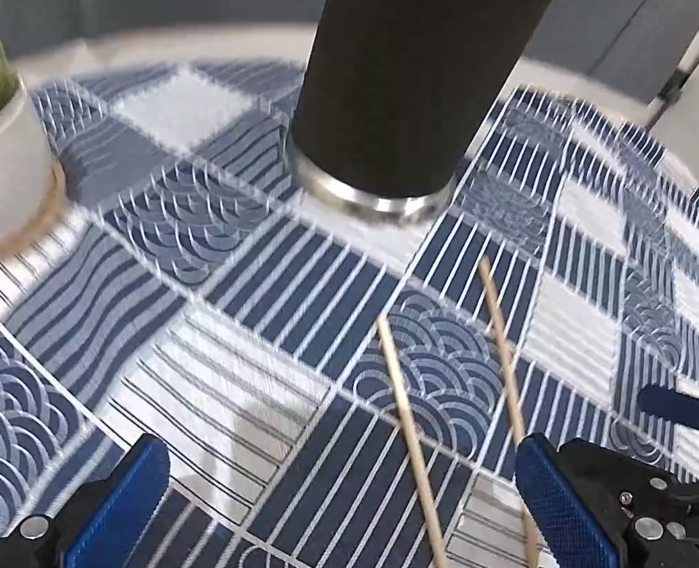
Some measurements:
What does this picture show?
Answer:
A gripper with blue pads reaches over a table with a blue and white patterned cloth, where two thin wooden sticks lie near a black tumbler.
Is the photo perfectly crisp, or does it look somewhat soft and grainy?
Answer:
Somewhat soft and grainy
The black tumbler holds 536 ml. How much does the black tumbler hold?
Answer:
536 ml
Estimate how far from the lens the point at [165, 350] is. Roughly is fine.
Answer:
Approximately 17cm.
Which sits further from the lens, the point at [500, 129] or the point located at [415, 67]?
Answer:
The point at [500, 129].
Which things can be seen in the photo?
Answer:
A black tumbler, two thin wooden sticks, part of a white pot, a patterned tablecloth and blue-padded gripper fingers.
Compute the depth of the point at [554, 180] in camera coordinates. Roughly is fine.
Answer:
Approximately 33cm.
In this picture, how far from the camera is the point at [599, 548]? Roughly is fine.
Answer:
Approximately 6cm.
